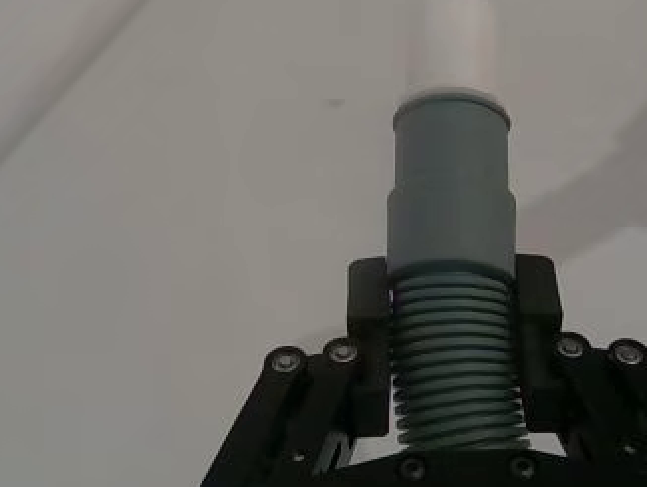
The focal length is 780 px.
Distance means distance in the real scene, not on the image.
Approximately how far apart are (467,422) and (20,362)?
0.216 metres

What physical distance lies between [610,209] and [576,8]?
11.9 centimetres

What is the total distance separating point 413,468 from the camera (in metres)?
0.117

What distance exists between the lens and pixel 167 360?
293 millimetres

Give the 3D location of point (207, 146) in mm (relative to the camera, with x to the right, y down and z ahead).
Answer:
(-50, -43, 352)

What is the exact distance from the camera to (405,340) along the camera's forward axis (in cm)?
15.4

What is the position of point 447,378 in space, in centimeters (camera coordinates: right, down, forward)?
(2.4, 2.6, 14.8)

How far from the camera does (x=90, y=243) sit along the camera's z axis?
336mm

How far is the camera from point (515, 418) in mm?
143

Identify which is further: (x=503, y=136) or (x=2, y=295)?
(x=2, y=295)

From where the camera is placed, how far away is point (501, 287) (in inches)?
6.01

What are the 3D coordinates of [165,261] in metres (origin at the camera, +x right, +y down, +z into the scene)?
(-0.061, 0.007, 0.320)

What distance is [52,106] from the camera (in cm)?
40.4

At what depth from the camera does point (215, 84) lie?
37.6 centimetres

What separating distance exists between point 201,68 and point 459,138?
0.250 metres

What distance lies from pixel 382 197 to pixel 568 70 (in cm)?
10.2

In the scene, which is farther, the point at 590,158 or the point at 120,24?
the point at 120,24

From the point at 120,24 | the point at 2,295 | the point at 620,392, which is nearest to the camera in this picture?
the point at 620,392

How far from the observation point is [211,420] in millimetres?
274

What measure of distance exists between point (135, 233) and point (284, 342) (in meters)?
0.088

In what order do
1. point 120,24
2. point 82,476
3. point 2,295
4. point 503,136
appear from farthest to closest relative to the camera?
1. point 120,24
2. point 2,295
3. point 82,476
4. point 503,136

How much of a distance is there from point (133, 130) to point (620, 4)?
233 mm
